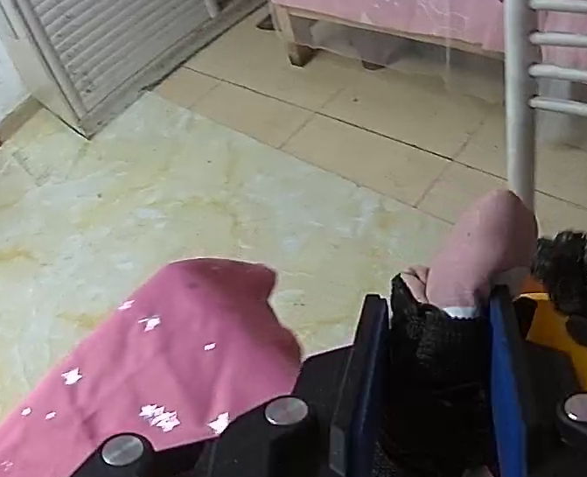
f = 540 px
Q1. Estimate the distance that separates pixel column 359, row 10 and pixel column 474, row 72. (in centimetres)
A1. 39 centimetres.

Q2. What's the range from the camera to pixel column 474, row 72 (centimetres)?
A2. 131 centimetres.

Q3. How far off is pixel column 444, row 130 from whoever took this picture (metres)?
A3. 1.45 metres.

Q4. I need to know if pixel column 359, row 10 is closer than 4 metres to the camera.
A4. Yes.

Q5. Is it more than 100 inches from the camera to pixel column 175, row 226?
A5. No.

